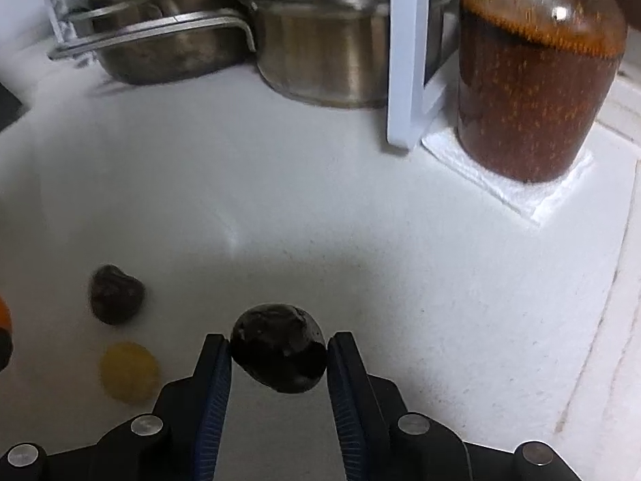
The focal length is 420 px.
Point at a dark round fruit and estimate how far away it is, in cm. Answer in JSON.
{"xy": [277, 342], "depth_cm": 11.4}
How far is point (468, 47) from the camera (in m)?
0.202
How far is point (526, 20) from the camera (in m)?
0.159
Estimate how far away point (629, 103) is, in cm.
24.2
